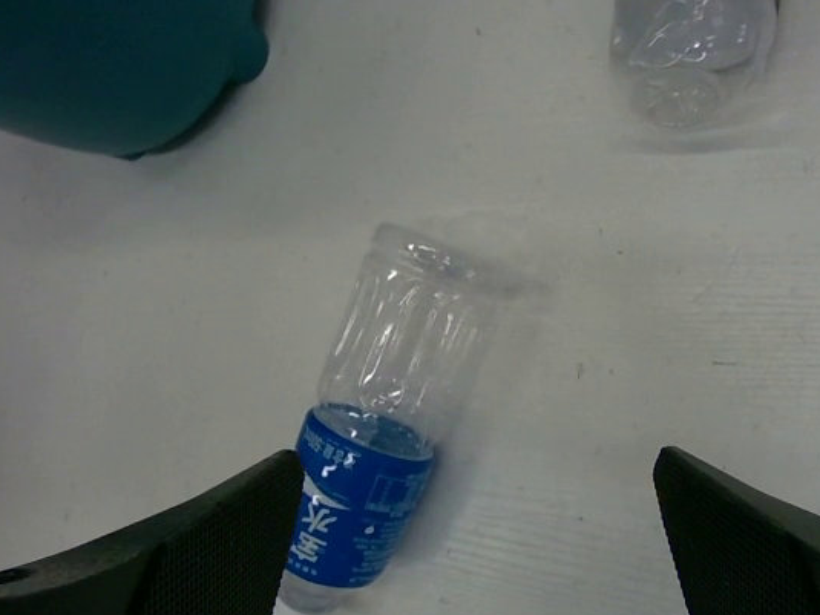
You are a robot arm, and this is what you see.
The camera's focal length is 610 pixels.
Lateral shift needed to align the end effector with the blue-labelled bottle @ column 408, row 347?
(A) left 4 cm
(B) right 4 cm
A
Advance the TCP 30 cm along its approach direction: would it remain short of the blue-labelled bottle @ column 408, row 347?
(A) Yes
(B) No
B
